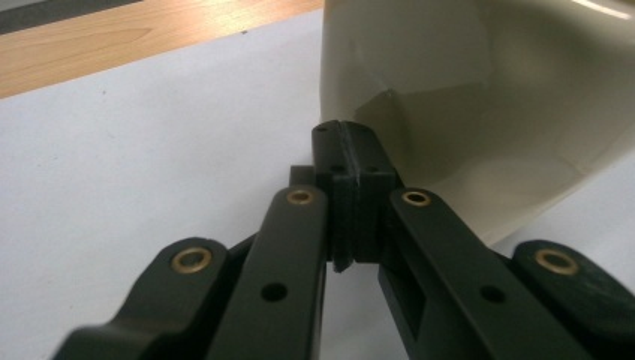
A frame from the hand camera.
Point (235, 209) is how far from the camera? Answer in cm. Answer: 14.2
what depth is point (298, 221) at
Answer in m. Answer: 0.073
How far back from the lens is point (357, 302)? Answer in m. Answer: 0.124
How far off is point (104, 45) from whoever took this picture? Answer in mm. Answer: 229
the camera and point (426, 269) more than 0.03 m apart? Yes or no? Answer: yes
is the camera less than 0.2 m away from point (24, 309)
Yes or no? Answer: yes
